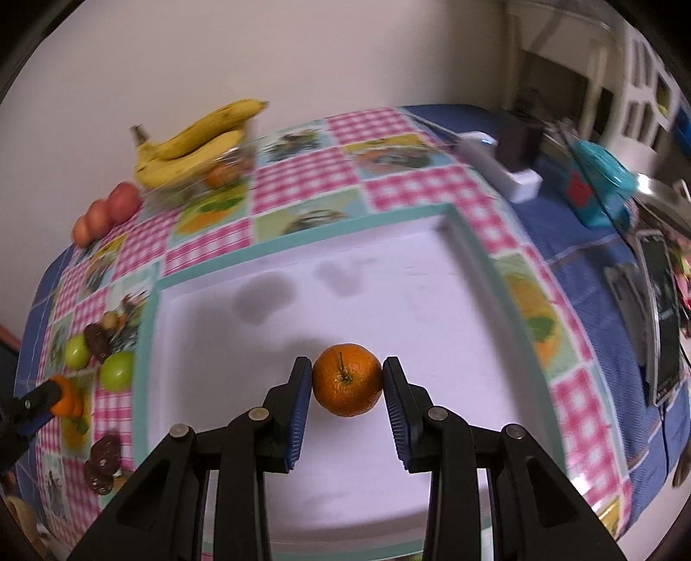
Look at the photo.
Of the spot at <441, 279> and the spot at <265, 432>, the spot at <265, 432> is higher.
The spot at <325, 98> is 2 centimetres above the tabletop.
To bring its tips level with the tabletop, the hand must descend 5 centimetres.
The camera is 18 centimetres above the tabletop.
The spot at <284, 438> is 11 centimetres above the tabletop.
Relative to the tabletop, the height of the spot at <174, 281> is 2 centimetres.
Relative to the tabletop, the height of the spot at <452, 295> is 0 centimetres.
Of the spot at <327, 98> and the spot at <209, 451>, the spot at <327, 98> is lower.
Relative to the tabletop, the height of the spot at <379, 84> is 3 centimetres.
